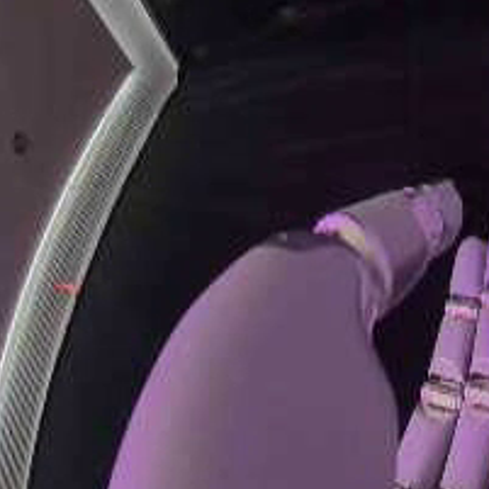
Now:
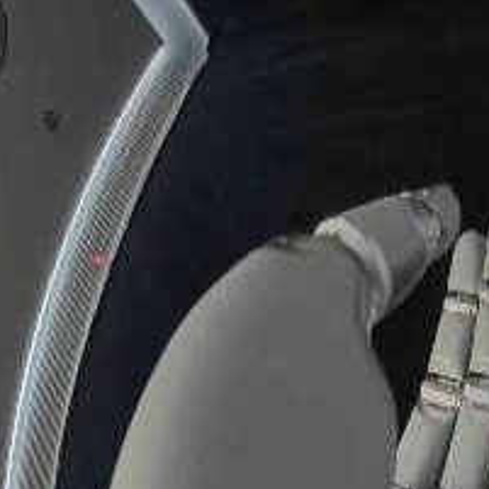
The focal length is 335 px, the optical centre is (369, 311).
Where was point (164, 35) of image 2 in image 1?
[134, 60]
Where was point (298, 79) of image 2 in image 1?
[265, 106]
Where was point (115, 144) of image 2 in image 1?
[84, 170]
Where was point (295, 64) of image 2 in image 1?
[262, 92]
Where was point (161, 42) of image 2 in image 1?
[132, 68]
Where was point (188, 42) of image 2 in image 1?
[158, 69]
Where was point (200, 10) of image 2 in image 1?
[170, 37]
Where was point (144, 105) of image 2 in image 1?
[113, 131]
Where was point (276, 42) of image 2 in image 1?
[244, 70]
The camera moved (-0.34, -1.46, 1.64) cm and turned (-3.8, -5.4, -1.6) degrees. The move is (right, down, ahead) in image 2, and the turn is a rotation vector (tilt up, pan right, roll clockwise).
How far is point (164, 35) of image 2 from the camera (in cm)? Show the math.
Same point in image 1: (134, 60)
Lens distortion: too large to triangulate
Depth ≈ 124.5 cm
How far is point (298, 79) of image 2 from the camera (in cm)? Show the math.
Same point in image 1: (265, 106)
Lens distortion: too large to triangulate
Depth ≈ 103.8 cm
